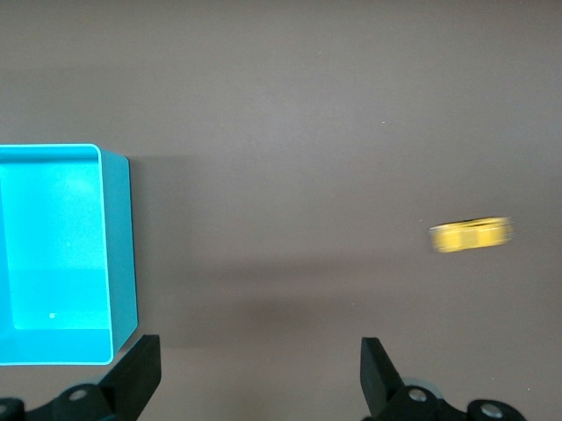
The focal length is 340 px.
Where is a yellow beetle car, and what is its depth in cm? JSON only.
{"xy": [494, 230], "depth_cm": 57.0}
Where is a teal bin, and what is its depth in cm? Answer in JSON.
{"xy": [68, 294], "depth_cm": 59.4}
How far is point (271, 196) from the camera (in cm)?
57.1
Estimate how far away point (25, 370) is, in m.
0.61
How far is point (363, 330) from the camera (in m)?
0.59
